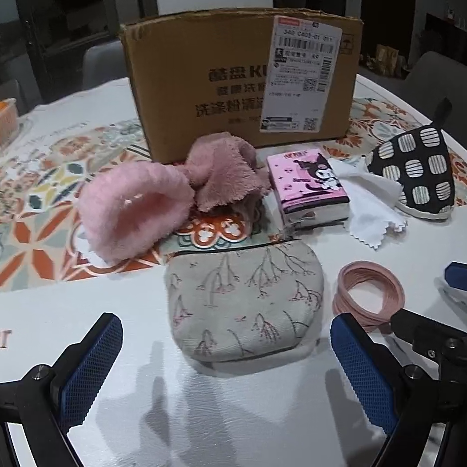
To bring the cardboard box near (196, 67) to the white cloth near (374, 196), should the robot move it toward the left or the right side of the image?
right
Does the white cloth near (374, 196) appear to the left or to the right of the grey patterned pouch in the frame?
right
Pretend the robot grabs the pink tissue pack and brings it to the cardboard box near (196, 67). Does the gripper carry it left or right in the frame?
left
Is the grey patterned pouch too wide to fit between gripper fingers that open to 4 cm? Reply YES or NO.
YES
